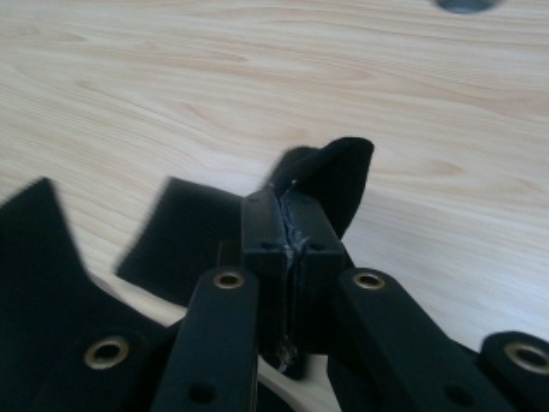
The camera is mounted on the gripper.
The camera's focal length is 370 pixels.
* **closer one (point (494,236), point (241,43)):** Point (494,236)
* **closer one (point (265,253), point (234,186)):** Point (265,253)
* **closer one (point (368,48), point (350,327)):** Point (350,327)
* **point (96,19) camera range:** 36.7 cm
* **measured distance point (96,19) to point (368,48):** 27.6 cm
